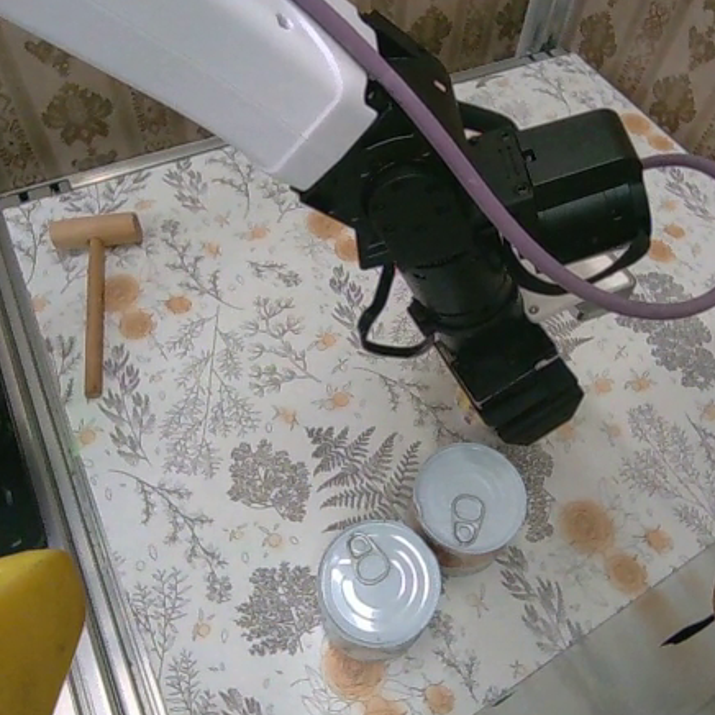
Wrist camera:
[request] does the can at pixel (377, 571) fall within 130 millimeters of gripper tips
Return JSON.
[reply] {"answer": false}
